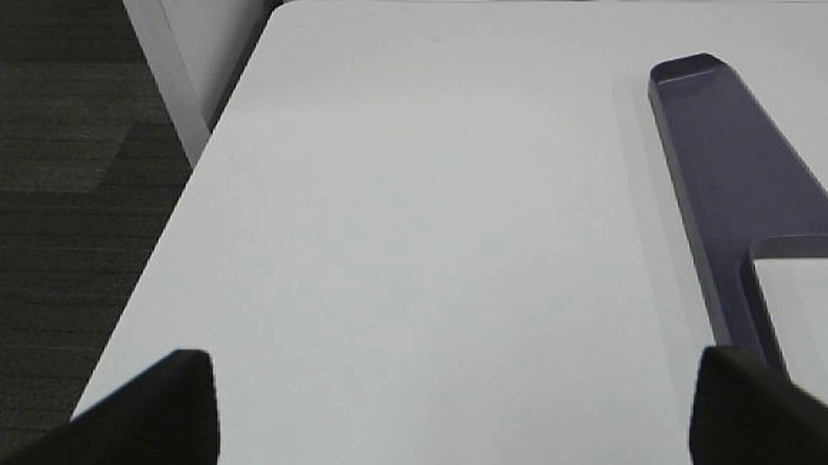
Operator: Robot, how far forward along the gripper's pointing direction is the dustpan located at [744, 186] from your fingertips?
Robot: 0.379 meters.
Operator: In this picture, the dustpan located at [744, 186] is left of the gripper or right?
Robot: Right.
